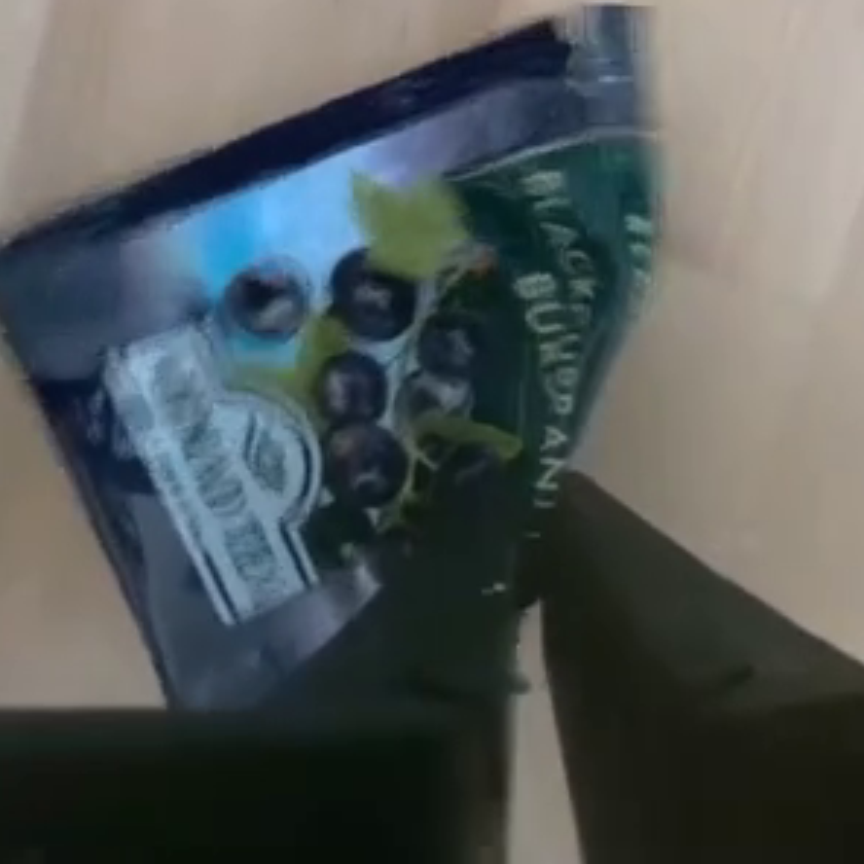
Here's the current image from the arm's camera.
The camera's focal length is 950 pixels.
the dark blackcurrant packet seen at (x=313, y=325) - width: 4 cm
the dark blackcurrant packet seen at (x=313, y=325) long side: 6 cm
